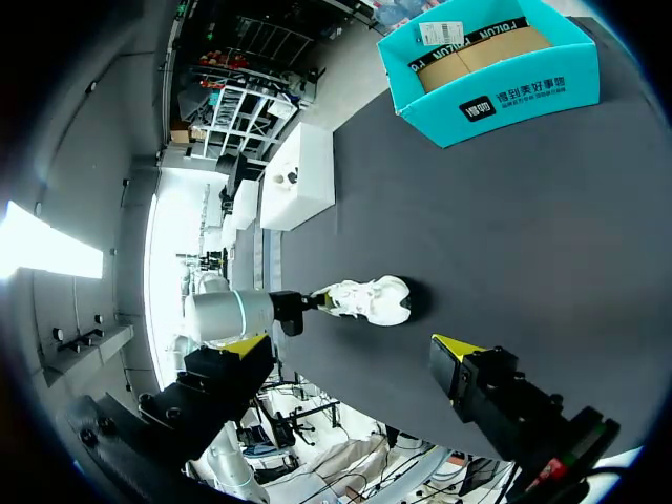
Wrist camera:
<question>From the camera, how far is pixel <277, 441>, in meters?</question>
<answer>1.42</answer>
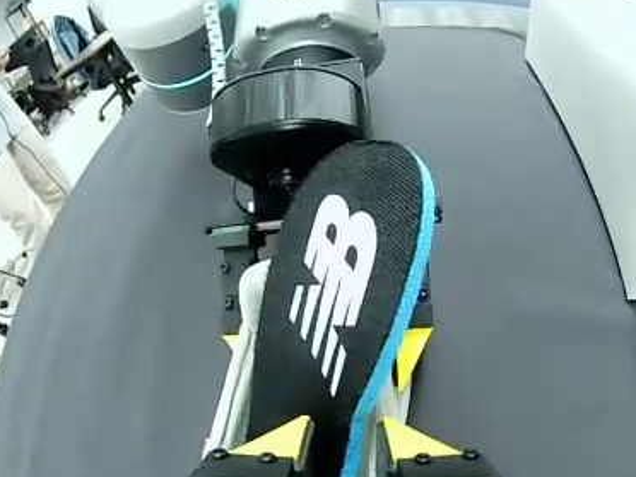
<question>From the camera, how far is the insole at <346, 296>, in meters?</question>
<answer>0.10</answer>
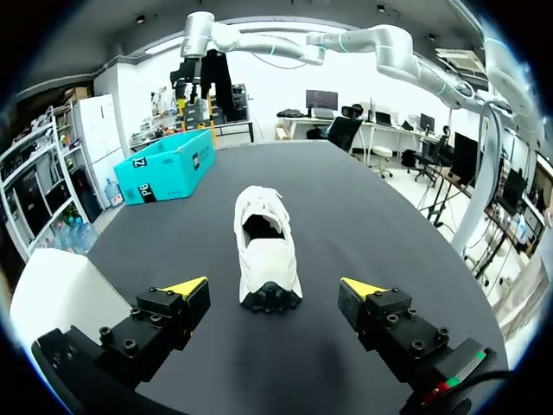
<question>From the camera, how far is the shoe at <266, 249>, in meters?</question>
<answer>0.19</answer>
